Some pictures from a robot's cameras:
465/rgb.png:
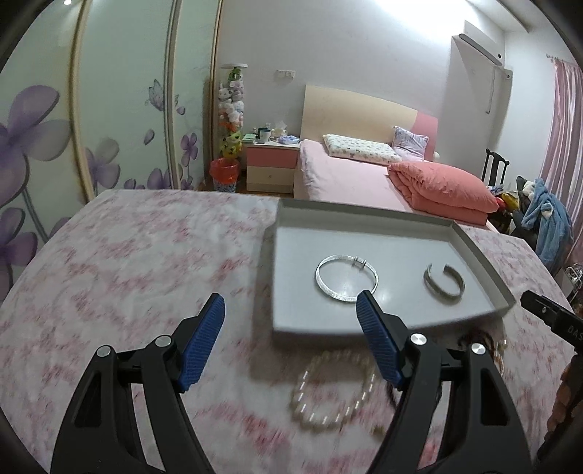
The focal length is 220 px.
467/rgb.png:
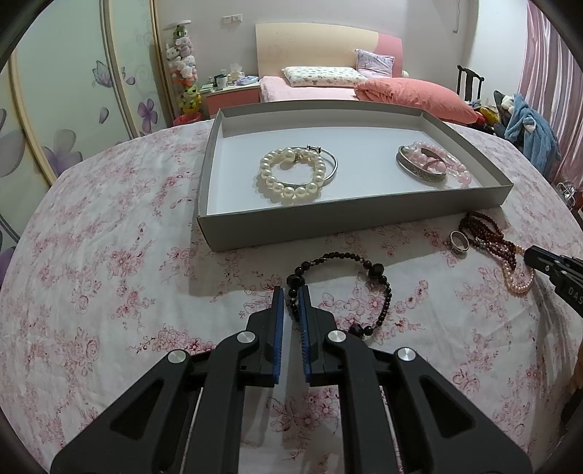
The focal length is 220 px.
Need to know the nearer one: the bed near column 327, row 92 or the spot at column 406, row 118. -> The spot at column 406, row 118
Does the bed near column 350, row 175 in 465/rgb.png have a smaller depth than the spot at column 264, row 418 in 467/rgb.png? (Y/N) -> N
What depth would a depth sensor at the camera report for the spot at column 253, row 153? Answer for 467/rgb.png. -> Approximately 9.1 inches
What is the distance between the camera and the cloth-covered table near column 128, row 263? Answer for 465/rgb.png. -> Approximately 8.8 inches
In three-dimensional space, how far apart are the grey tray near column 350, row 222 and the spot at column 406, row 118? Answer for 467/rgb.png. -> Approximately 10.8 inches
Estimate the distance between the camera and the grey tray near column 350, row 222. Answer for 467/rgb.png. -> Approximately 5.9 inches
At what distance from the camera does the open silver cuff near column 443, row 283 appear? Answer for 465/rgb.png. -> Approximately 9.9 inches
